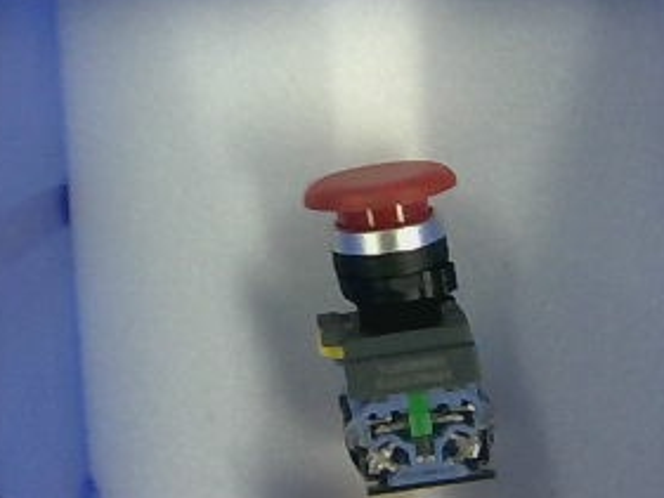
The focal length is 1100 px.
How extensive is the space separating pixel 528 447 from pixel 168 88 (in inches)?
6.05

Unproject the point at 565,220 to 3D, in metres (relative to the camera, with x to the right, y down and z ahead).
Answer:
(0.071, -0.009, 0.343)

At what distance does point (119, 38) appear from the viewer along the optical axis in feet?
1.052

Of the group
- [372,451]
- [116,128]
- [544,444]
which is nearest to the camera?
[372,451]

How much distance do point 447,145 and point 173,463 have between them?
0.126 metres

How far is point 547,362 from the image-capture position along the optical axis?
0.346 m

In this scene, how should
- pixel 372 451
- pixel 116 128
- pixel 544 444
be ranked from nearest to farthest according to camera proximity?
pixel 372 451, pixel 116 128, pixel 544 444

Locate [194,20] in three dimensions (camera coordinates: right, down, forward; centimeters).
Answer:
(-4.1, -6.8, 32.1)

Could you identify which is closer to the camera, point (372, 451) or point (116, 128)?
point (372, 451)

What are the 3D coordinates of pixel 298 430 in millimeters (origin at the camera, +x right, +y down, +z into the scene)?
(-10, 54, 337)

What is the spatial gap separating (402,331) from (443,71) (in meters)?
0.088

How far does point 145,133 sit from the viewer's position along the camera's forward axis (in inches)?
12.71

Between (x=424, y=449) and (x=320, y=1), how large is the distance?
0.435 ft

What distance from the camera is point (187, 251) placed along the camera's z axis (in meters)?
0.328

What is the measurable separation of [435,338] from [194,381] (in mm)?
83

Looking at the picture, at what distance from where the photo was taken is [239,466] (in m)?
0.337

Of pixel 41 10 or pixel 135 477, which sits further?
pixel 135 477

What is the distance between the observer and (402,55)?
330 millimetres

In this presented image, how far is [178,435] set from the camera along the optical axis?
0.334 metres

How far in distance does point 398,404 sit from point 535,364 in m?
0.078

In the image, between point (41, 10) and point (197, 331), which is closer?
point (41, 10)

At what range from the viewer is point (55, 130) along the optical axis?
308 mm

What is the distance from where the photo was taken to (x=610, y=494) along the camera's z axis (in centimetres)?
35.2
